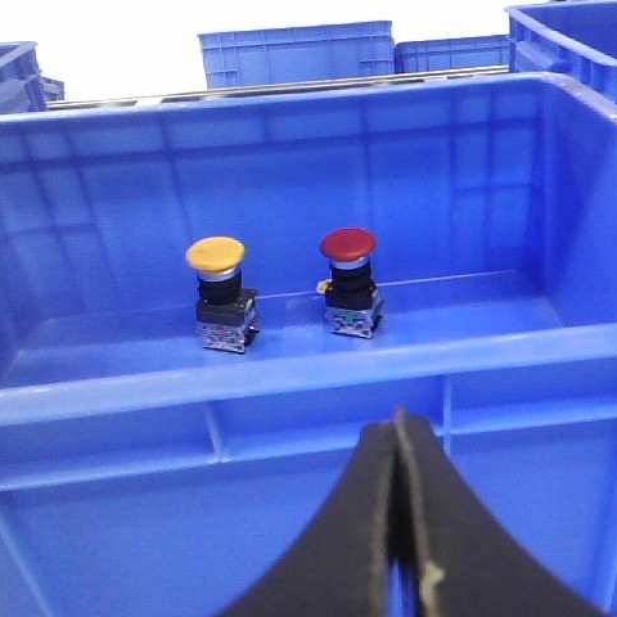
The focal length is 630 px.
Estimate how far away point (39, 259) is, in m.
0.449
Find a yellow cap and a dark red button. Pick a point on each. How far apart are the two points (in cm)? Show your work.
Yellow cap: at (217, 253), depth ≈ 40.5 cm
Dark red button: at (343, 244), depth ≈ 41.3 cm
Difference in the image plane ≈ 8.0 cm
Depth difference = 41.3 − 40.5 = 0.8 cm
Total distance = √(difference in the image plane² + depth difference²) = √(8.0² + 0.8²) = 8.0 cm
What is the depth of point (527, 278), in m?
0.494
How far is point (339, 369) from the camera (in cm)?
16.7
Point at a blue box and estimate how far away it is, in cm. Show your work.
Position in the image: (341, 50)
Opposite edges: (204, 61), (392, 47)
Apparent size = √((392 − 204)² + (61 − 47)²) = 189 px
Real size ≈ 30.6 cm
Depth = focal length × real size / apparent size = 630 × 30.6 / 189 = 102.0 cm
